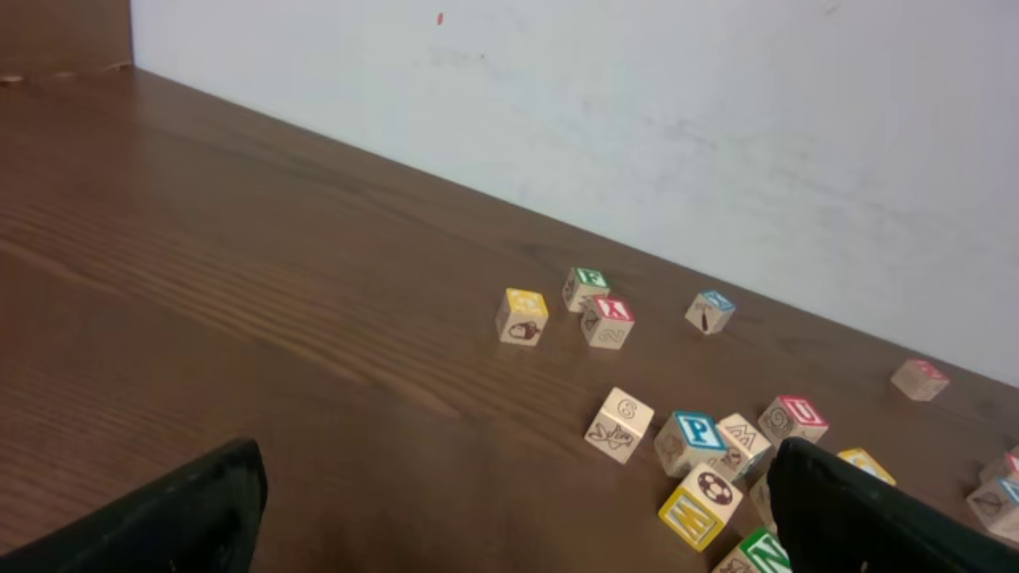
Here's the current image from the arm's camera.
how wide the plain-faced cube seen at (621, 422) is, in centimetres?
I'd say 2.8 centimetres.

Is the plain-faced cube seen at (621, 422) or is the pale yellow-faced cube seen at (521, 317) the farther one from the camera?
The pale yellow-faced cube is farther.

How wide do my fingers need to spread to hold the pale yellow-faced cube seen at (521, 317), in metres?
Around 0.038 metres, I'd say.

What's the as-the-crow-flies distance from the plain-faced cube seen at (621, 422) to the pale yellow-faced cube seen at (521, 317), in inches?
It's about 4.3 inches.

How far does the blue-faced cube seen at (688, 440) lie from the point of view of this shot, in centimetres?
The depth is 32.2 centimetres.

